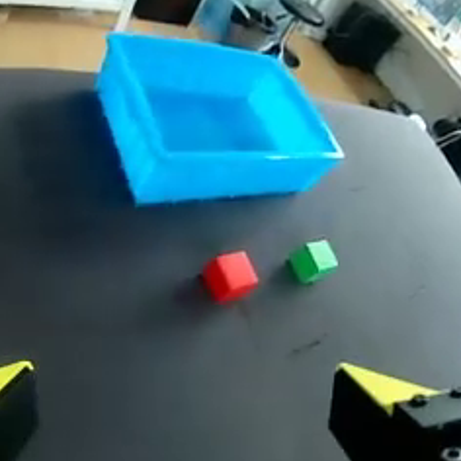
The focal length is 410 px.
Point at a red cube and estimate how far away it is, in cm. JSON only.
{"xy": [227, 274], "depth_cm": 32.0}
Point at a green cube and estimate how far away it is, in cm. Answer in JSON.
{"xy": [313, 258], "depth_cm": 37.2}
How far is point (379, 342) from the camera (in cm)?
38.4
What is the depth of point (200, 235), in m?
0.37
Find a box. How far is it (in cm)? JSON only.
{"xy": [211, 163], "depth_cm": 33.8}
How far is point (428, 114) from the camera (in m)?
2.50
